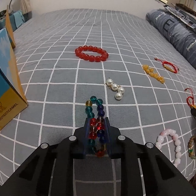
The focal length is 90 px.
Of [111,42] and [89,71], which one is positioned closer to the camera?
[89,71]

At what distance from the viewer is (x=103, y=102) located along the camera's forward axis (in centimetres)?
14.0

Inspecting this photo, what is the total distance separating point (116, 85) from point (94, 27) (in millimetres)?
412

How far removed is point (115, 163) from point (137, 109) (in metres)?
0.09

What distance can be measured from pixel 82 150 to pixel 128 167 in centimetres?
3.6

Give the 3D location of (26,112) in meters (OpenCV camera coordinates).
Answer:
(-0.115, 0.023, 0.117)

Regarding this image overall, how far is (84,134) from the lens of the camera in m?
0.08

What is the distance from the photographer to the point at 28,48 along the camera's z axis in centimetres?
22.3

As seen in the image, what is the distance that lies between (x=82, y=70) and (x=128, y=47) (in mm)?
190

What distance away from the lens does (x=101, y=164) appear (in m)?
0.09

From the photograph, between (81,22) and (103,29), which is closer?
(103,29)

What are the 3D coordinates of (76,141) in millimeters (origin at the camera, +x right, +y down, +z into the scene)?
(-17, 36, 68)

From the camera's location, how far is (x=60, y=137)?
107mm

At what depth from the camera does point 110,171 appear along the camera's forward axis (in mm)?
86

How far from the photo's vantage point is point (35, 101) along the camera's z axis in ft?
0.42

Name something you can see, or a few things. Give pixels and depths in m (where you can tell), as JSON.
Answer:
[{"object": "multicoloured glass bead bracelet", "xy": [95, 109]}, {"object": "grey checked bedspread", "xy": [52, 70], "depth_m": 0.163}, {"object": "brown bead bracelet", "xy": [193, 148]}, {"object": "yellow bead bracelet", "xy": [153, 73]}, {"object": "red bead bracelet", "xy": [91, 53]}]

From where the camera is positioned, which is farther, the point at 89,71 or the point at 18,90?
the point at 89,71

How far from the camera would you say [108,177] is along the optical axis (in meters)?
0.08
